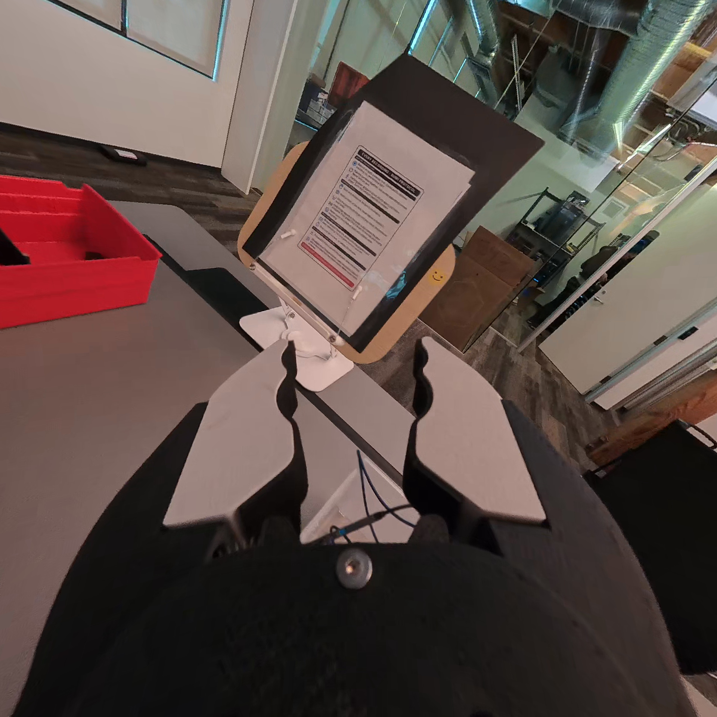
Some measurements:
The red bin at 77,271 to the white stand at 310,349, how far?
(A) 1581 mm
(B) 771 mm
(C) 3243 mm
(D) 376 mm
(D) 376 mm

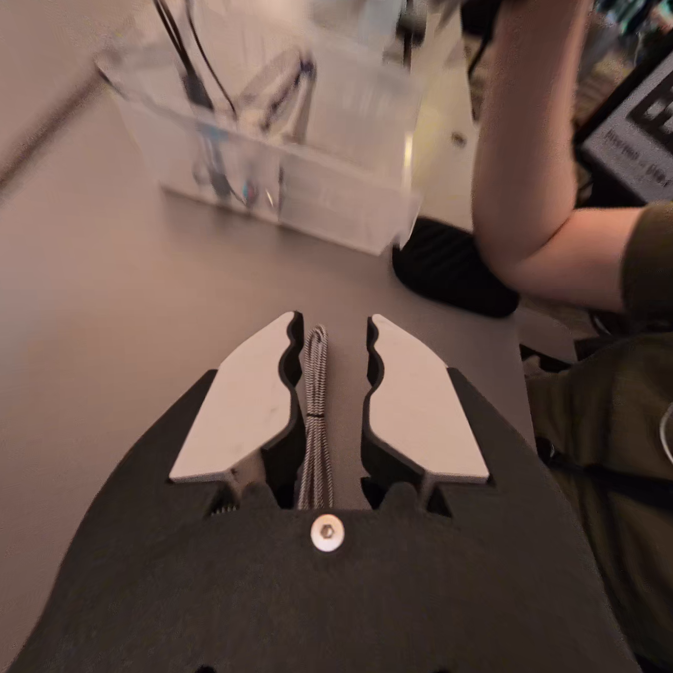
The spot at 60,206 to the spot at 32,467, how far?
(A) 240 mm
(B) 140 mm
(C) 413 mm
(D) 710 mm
(A) 240 mm

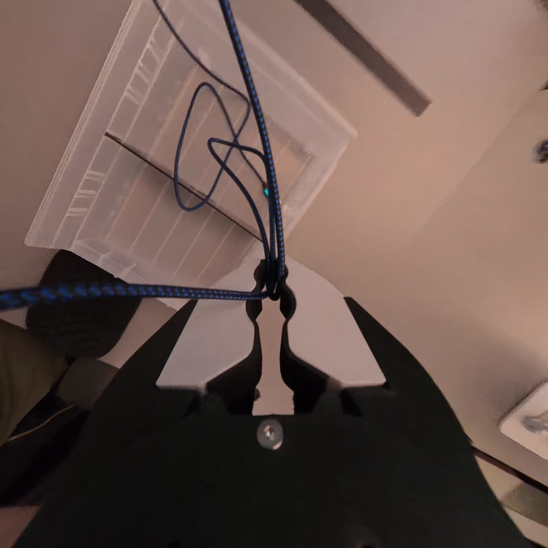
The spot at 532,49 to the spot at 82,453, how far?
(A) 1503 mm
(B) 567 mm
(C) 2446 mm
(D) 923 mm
(B) 567 mm

